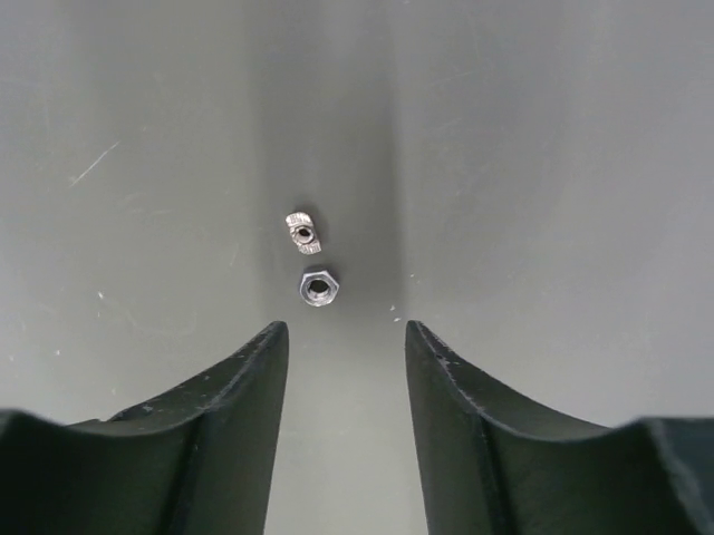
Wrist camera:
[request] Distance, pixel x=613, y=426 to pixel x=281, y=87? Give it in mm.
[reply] 193 millimetres.
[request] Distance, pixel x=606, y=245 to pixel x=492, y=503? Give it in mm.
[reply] 126 millimetres.
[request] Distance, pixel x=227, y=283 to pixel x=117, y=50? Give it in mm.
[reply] 80 millimetres.
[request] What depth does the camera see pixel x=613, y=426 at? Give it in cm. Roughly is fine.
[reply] 19 centimetres.
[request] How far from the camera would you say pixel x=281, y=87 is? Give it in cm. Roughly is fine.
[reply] 13 centimetres.
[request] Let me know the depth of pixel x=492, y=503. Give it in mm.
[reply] 60 millimetres.
